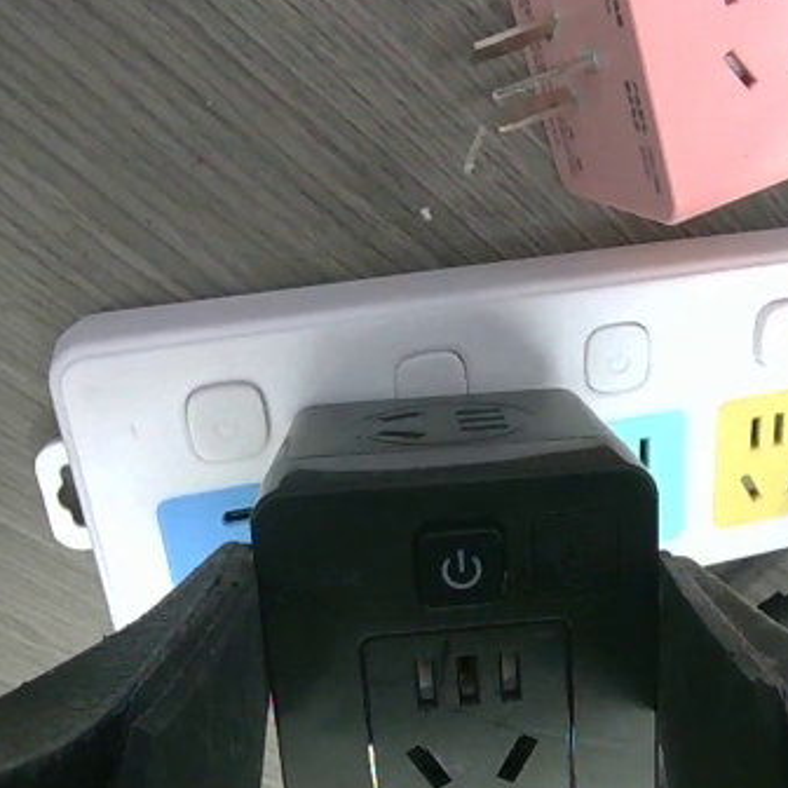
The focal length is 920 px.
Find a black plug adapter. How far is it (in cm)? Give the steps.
Location: (456, 547)
Endpoints: (263, 631), (657, 592)
Size in the image = √((657 - 263)² + (631 - 592)²) = 396 px
True size ≈ 5.7 cm
Distance from the camera = focal length · true size / size in the image = 920 · 5.7 / 396 = 13.2 cm
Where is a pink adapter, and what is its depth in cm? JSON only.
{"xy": [723, 43], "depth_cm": 15.2}
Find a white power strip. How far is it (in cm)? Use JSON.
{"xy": [737, 359], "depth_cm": 21.0}
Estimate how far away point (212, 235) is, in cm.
19.7
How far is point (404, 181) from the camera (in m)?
0.204
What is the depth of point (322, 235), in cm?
20.3
